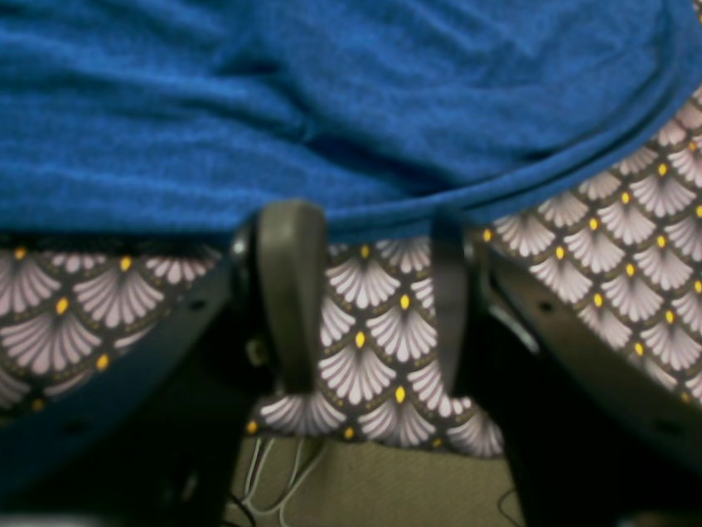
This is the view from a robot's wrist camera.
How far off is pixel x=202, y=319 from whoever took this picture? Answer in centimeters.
I'd estimate 8.1 centimeters.
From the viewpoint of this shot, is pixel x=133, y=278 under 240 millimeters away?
Yes
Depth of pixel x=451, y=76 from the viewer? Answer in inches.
Estimated at 9.2 inches.
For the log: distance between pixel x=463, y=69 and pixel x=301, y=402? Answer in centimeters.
Straight line: 18.4 centimeters.
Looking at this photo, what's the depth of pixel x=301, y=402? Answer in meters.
Roughly 0.183 meters.
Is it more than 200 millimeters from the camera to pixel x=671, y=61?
Yes
